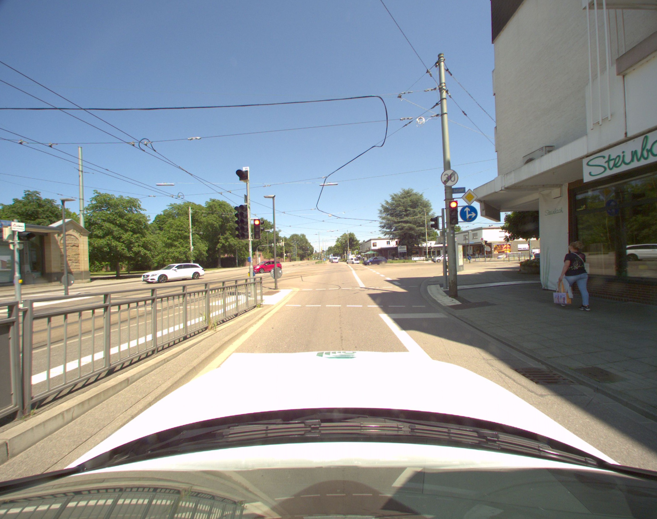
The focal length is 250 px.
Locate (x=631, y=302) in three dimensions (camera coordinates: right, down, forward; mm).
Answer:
(6984, 1036, 5761)

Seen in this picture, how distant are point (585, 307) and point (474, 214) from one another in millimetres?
3952

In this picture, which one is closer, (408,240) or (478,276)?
(478,276)

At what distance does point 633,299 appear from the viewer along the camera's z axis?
19.2 ft

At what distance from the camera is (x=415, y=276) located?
17.8 meters

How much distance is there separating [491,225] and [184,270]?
70105 millimetres

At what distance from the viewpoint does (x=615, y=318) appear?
4.85 metres

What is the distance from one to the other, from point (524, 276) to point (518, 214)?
3.81m

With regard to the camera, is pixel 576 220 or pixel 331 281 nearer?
pixel 576 220

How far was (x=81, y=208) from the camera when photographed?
22663 mm

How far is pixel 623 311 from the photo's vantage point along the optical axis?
5.23 metres

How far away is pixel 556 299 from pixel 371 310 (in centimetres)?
451

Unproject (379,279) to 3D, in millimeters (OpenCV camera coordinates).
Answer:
(3023, 1399, 15915)

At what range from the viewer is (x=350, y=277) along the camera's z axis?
18982mm

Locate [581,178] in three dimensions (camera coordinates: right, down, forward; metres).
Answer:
(5.36, -1.69, 5.29)

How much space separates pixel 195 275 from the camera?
21.5 metres

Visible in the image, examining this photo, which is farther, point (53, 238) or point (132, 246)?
point (132, 246)

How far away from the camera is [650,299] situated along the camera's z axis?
220 inches

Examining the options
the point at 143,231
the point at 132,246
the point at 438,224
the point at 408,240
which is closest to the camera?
the point at 438,224

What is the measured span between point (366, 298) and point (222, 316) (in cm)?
529

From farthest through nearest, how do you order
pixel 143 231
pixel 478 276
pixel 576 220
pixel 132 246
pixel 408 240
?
pixel 408 240 > pixel 143 231 > pixel 132 246 > pixel 478 276 > pixel 576 220

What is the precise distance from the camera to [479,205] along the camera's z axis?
8397 millimetres

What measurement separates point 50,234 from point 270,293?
21.1 metres
